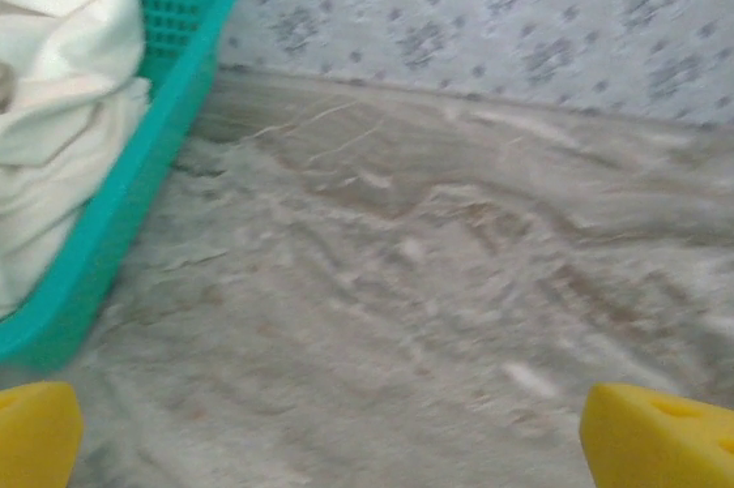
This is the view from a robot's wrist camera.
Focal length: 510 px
Is the gripper to the left of the teal basket at column 179, row 102 in the image?
Nope
Is the gripper to the left of the crumpled white cloth at column 16, row 102 in the image?
Nope
How far do you have to raise or lower the gripper, in its own frame, to point straight at the teal basket at column 179, row 102? Tell me briefly.
Just 0.6 cm up.
